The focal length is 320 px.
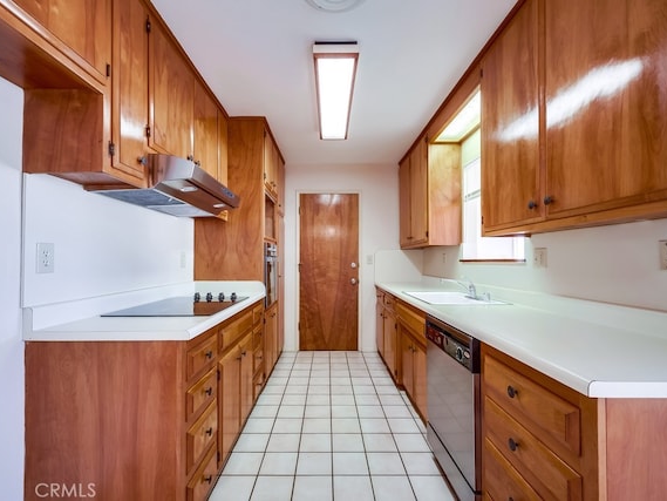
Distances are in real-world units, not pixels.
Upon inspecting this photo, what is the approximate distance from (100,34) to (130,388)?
1328 mm

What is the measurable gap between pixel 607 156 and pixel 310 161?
319cm

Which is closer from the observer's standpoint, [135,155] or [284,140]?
[135,155]

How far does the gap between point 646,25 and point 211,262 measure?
8.71 ft

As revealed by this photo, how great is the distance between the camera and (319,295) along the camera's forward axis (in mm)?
4040

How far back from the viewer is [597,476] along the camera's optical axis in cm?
75

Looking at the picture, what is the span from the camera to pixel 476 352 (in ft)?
4.38

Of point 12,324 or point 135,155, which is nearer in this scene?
point 12,324

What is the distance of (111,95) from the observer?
4.06 feet

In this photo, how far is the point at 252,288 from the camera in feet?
8.62

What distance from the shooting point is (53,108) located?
1.18 m

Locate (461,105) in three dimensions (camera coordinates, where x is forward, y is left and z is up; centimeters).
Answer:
(216, -85, 97)

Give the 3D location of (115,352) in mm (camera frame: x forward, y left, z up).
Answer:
(1183, 819, -383)

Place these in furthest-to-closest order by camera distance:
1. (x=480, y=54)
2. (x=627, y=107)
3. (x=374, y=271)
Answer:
(x=374, y=271), (x=480, y=54), (x=627, y=107)

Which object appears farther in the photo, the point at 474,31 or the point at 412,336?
the point at 412,336

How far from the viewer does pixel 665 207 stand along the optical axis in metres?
0.89

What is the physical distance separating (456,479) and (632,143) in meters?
1.52

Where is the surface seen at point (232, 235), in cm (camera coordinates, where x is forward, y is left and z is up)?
(264, 84, 13)

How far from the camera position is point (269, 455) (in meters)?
1.88

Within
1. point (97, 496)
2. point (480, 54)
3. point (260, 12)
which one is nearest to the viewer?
point (97, 496)

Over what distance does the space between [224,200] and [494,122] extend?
62.2 inches

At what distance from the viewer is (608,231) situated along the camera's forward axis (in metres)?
1.35

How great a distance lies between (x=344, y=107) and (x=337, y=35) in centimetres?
71
